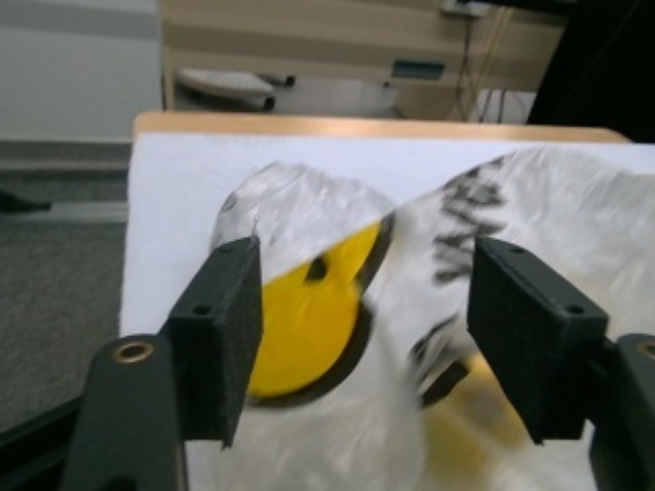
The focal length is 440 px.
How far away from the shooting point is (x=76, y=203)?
1.295 meters

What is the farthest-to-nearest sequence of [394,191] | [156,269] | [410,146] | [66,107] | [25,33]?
[66,107]
[25,33]
[410,146]
[394,191]
[156,269]

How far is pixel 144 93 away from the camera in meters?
1.346

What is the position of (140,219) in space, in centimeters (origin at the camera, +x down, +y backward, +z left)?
(-2.1, -35.4, 15.1)

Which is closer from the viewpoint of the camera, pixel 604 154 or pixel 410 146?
pixel 410 146

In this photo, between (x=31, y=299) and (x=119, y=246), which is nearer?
(x=31, y=299)

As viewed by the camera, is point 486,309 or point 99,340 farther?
point 99,340

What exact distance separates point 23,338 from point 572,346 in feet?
3.727

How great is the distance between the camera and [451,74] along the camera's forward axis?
1.656m

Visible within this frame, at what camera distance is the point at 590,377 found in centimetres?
7.3

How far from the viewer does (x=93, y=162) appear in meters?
1.426

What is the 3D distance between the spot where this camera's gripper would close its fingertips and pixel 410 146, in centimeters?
46.5

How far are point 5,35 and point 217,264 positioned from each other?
144.5cm

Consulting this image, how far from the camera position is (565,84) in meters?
1.555

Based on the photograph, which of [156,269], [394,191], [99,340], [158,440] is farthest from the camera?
[99,340]

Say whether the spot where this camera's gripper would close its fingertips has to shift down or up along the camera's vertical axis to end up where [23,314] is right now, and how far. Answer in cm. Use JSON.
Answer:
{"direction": "down", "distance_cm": 15.0}

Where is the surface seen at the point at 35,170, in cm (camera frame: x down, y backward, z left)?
(-23.7, -138.0, 92.6)

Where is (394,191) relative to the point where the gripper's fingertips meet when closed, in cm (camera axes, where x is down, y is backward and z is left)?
(-6.2, -34.4, -5.9)

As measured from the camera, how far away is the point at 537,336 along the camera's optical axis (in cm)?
7.9

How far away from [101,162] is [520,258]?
62.00 inches

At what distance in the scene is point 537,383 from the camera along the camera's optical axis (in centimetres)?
7.9

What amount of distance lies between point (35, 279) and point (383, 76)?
1.266 m

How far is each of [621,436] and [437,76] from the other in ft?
5.741

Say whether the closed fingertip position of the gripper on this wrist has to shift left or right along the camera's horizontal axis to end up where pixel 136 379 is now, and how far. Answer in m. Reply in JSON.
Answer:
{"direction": "left", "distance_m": 0.035}

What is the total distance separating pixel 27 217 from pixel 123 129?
0.390 meters

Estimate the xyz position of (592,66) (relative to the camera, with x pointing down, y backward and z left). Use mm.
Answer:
(-570, -1412, -843)

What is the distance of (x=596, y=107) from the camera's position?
4.861 feet
